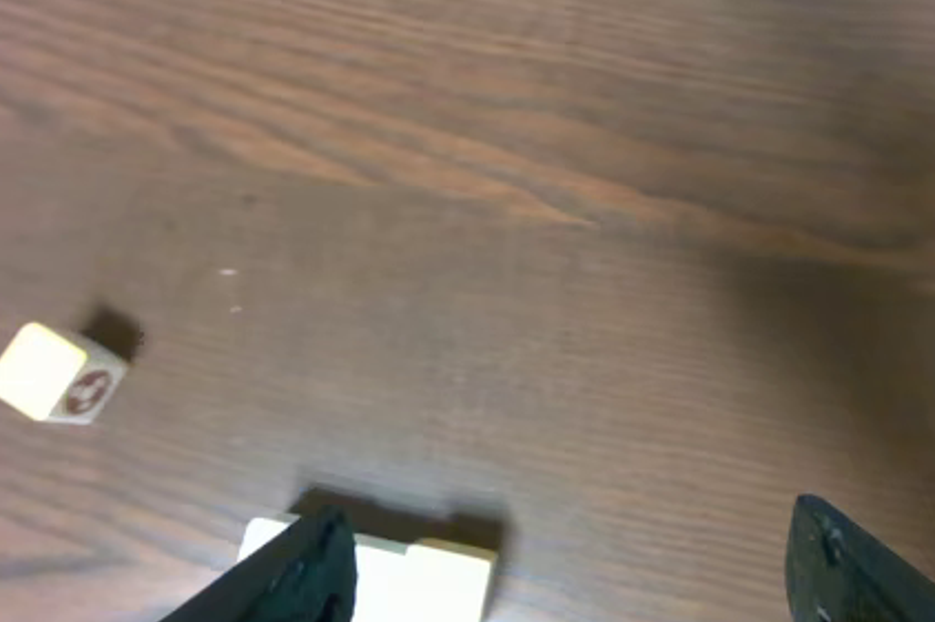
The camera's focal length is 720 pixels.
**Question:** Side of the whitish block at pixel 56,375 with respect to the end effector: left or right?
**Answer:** left

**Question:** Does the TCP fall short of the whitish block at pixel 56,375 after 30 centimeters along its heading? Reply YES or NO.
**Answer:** NO

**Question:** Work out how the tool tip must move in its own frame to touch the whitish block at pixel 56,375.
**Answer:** left: 20.1 centimeters; down: 7.5 centimeters; forward: 17.2 centimeters

